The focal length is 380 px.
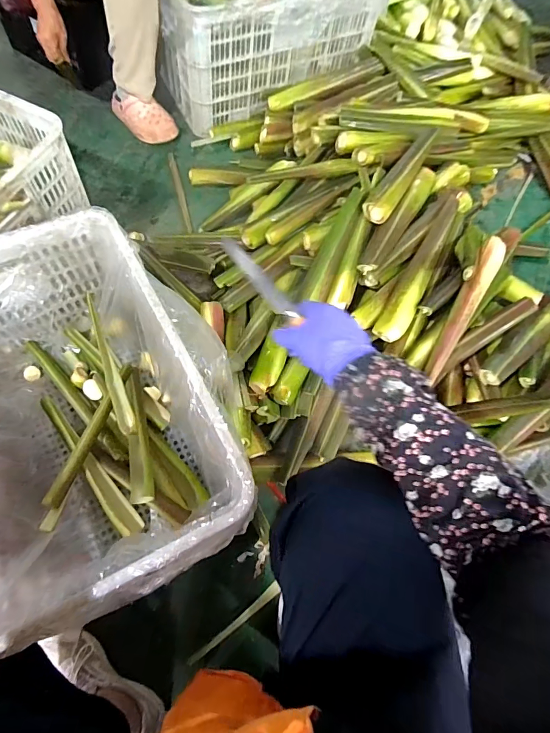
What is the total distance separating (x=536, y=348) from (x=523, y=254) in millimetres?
461

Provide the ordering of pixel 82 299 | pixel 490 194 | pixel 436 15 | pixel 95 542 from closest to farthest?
pixel 95 542 → pixel 82 299 → pixel 490 194 → pixel 436 15

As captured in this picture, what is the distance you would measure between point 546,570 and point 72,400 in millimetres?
786

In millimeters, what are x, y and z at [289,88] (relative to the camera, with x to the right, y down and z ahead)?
(32, -796, 1187)

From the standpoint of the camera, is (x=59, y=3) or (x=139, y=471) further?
(x=59, y=3)

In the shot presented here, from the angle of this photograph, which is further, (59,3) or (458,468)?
(59,3)

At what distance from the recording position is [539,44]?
4.790 feet

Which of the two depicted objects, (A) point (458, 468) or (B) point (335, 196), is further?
(B) point (335, 196)

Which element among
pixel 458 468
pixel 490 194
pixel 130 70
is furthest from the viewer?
pixel 490 194

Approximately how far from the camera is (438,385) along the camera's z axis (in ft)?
2.76

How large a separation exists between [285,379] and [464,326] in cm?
35.0

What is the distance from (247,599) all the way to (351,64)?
1.51m

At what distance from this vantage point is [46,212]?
79.6 cm

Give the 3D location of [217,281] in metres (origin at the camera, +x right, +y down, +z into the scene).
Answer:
(-0.139, -0.192, 0.895)

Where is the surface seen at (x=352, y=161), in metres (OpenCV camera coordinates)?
(0.178, -0.487, 0.991)

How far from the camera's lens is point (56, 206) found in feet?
2.69

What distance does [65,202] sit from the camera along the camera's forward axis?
2.767 ft

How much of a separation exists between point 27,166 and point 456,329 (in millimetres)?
868

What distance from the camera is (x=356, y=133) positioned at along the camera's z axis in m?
0.97

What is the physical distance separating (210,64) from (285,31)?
0.21 m

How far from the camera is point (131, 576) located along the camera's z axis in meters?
0.42

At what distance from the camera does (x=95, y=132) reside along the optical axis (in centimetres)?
118.5

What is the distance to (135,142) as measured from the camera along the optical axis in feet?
3.95
